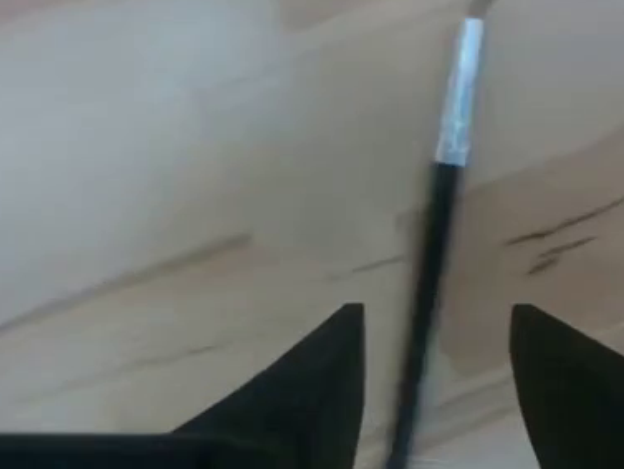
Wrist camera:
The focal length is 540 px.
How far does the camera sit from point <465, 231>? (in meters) approximately 0.117 meters
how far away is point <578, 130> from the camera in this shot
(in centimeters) approximately 10.9 centimeters
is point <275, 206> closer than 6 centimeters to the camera no
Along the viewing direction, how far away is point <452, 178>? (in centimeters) approximately 11.4 centimeters
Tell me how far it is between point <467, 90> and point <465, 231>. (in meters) approximately 0.031 meters
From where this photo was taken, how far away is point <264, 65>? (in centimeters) approximately 11.3 centimeters
